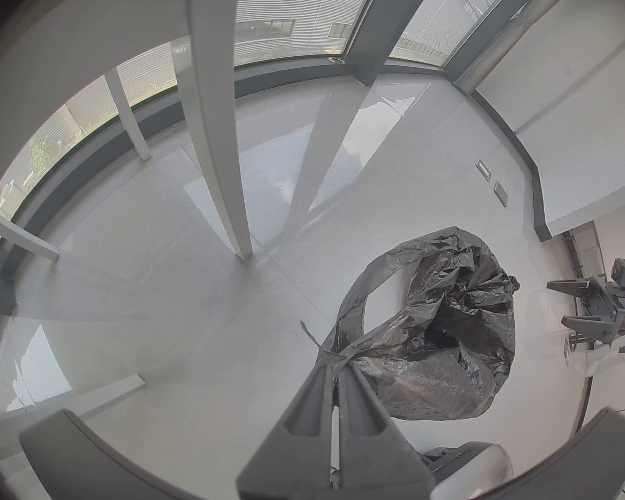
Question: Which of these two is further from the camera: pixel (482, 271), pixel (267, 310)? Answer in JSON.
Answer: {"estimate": "pixel (267, 310)"}

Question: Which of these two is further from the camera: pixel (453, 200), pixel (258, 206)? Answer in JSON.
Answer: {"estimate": "pixel (453, 200)"}

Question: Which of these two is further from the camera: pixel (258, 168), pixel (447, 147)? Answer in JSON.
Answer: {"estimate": "pixel (447, 147)"}

